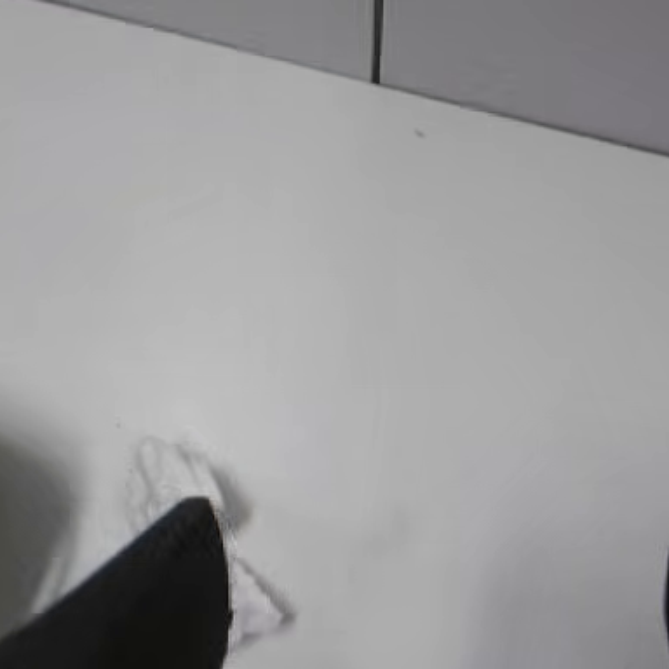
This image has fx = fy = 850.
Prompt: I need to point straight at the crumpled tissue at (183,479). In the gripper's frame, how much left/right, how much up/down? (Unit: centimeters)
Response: 11.2 to the left, 11.4 down

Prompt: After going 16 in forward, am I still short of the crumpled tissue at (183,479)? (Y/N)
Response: N

